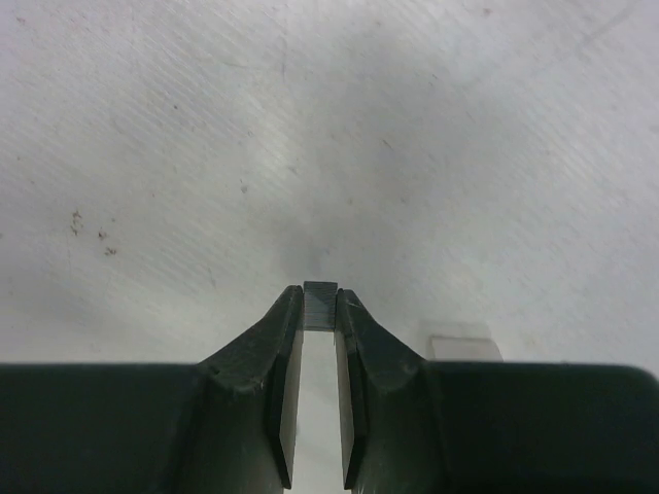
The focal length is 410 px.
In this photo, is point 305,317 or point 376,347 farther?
point 305,317

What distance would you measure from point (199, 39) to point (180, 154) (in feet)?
0.130

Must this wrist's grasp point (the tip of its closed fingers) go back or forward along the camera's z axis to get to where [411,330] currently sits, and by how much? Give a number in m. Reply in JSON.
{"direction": "forward", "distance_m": 0.031}

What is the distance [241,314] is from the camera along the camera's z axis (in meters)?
0.180

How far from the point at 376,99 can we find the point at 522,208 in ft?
0.225

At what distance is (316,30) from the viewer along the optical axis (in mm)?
127

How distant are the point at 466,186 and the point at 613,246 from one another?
65 millimetres

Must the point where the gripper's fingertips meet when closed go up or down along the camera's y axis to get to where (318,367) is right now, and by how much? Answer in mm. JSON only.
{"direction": "down", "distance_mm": 39}

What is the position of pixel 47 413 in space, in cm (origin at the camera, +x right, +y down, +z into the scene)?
(-2.1, 1.3, 3.1)

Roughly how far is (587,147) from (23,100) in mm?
198

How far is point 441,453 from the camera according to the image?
32mm

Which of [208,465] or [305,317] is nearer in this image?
[208,465]

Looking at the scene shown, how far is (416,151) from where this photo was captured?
14.3 centimetres

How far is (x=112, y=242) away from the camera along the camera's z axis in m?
0.166

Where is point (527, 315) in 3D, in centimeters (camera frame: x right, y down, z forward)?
(8.6, 3.0, 17.3)

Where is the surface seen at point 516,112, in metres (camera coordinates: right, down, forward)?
(0.064, -0.045, 0.135)

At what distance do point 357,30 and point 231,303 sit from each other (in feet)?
0.386

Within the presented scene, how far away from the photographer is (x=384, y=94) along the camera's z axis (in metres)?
0.135

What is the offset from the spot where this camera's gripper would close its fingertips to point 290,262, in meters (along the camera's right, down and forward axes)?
(-0.012, -0.012, 0.017)

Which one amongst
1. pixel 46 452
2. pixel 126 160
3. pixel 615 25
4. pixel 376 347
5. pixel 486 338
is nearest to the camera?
pixel 46 452

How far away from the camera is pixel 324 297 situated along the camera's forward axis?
0.485 ft

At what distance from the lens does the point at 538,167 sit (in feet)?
0.471

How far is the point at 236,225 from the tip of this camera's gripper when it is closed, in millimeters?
44

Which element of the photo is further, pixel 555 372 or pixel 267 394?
pixel 267 394

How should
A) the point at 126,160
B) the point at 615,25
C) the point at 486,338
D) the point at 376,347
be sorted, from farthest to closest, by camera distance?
the point at 486,338
the point at 126,160
the point at 615,25
the point at 376,347

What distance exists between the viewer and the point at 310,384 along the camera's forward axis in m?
0.198

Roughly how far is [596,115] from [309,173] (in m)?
0.100
